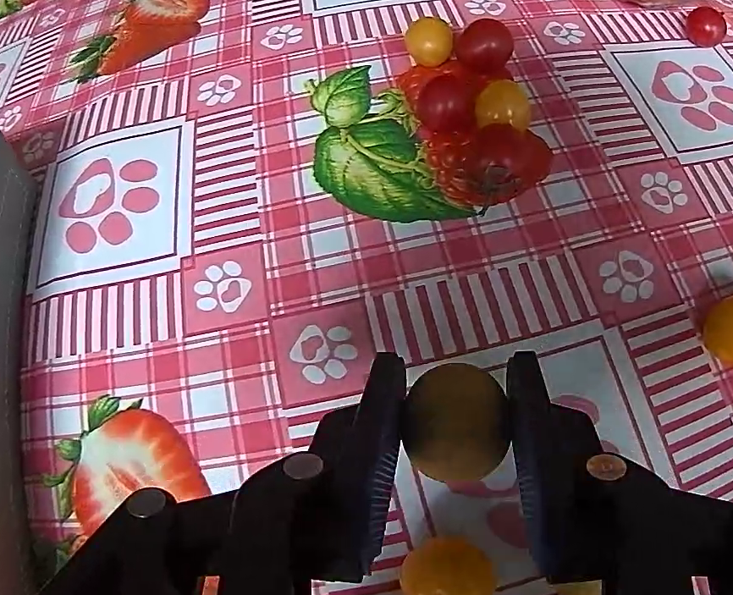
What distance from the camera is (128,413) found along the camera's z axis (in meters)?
0.15

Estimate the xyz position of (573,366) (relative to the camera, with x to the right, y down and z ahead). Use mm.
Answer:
(60, 21, 143)

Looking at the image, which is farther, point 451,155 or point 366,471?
point 451,155

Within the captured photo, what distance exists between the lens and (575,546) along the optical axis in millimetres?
67

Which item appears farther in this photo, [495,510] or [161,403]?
[161,403]

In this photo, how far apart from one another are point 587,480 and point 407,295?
0.300 feet

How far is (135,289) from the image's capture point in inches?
6.64

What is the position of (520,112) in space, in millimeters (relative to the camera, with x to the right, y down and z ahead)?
(52, -64, 166)

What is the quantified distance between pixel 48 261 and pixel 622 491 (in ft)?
0.65

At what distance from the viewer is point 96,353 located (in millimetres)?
159

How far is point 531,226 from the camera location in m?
0.16

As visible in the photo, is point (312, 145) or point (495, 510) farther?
point (312, 145)

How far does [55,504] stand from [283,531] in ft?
0.39

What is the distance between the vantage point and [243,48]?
8.49 inches

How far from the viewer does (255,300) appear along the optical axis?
0.533 feet

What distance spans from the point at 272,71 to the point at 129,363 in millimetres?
132

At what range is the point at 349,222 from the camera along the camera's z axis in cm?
17.1

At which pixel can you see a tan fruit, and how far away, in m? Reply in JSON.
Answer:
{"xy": [456, 423], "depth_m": 0.104}
